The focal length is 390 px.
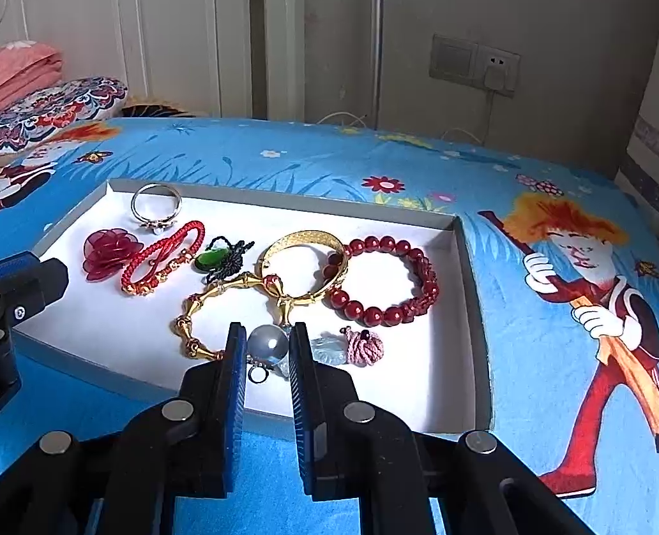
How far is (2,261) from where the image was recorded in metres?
0.13

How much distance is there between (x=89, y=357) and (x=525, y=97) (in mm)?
789

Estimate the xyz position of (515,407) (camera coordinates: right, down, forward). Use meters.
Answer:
(0.108, 0.079, 0.196)

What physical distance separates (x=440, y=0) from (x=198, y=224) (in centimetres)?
65.3

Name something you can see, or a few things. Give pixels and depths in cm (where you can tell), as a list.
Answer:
- clear bead [269,348]
- pendant [329,348]: 20.5 cm

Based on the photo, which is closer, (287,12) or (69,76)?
(287,12)

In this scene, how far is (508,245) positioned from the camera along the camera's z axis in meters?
0.31

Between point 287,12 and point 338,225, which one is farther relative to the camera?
point 287,12

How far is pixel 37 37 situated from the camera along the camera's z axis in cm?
88.5

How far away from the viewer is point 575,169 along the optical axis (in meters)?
0.46

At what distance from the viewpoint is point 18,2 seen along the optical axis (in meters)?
0.81

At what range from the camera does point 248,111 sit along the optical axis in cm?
83.3

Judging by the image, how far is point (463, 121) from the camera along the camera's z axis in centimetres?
72.4

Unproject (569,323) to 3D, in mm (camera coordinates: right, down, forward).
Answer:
(176, 42, 245)

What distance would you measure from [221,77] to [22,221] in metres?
0.65

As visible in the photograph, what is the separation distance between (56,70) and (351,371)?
4.228ft

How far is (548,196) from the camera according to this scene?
387mm

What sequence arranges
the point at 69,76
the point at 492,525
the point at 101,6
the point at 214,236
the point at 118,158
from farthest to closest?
the point at 69,76 → the point at 101,6 → the point at 118,158 → the point at 214,236 → the point at 492,525
